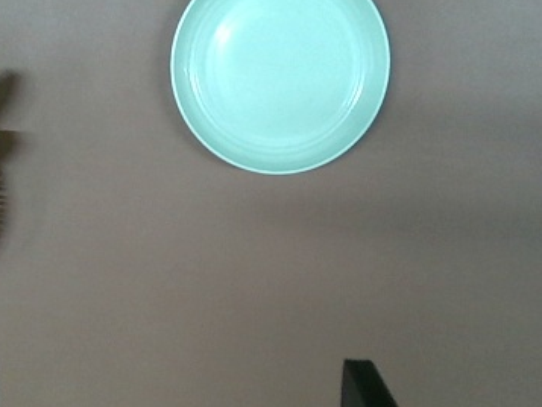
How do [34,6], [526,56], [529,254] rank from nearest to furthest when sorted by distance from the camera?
[34,6]
[526,56]
[529,254]

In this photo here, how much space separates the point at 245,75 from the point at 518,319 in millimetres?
378

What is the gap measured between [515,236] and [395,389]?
0.667 feet

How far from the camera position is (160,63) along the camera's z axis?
21.49 inches

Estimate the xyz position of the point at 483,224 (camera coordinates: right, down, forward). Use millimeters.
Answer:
(209, 19, 612)

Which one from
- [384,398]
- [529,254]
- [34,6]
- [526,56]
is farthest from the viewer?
[529,254]

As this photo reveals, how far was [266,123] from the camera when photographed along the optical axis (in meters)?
0.563

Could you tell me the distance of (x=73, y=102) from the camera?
55.0cm

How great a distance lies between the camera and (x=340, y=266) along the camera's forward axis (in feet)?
2.016

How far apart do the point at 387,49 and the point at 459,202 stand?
0.175 metres

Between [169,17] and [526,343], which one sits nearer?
[169,17]

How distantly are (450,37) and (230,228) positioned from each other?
0.277 metres

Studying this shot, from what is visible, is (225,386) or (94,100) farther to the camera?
(225,386)

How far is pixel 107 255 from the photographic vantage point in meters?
0.595

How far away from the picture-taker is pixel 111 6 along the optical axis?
0.528 meters

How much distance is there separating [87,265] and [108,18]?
0.815 ft

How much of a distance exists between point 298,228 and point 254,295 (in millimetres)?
85

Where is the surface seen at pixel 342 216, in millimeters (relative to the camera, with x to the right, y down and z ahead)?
(69, 12, 600)

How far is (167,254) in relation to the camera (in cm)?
59.9

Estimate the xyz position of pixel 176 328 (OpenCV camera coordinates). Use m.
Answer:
(-0.100, 0.132, 0.621)

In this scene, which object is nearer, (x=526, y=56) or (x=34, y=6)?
(x=34, y=6)

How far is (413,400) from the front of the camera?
66.0 cm

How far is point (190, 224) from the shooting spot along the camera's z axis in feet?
1.940
